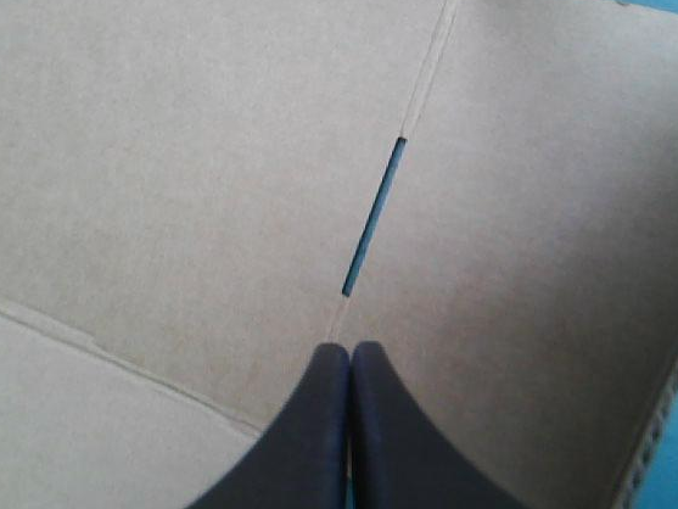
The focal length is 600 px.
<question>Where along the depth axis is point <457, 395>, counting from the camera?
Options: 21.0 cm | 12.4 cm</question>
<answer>21.0 cm</answer>
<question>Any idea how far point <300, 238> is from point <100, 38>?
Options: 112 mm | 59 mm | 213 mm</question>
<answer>112 mm</answer>
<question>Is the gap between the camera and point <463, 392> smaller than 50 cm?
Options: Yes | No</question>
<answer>Yes</answer>
